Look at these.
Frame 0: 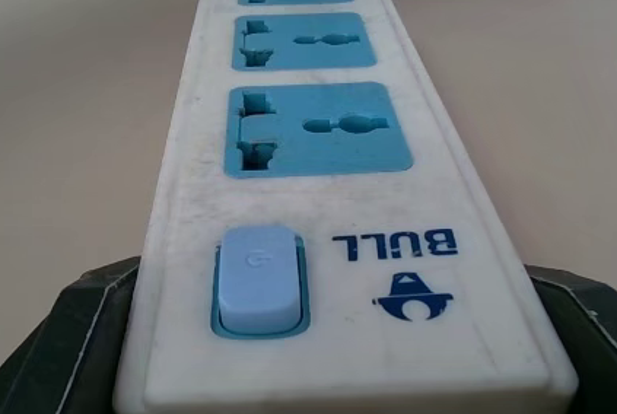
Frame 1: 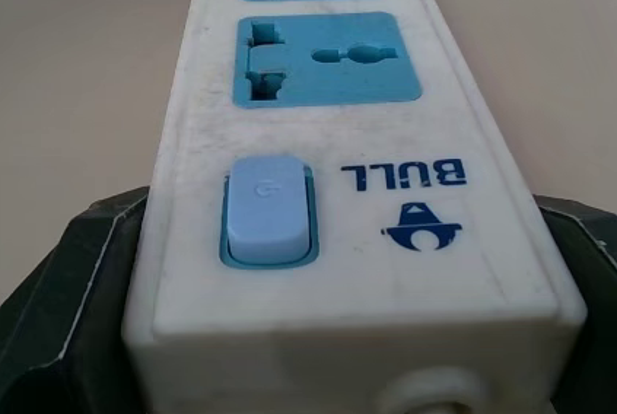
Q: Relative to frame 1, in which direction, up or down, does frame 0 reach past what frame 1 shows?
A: up
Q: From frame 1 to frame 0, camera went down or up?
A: up
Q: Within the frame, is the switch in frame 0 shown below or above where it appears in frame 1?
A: below
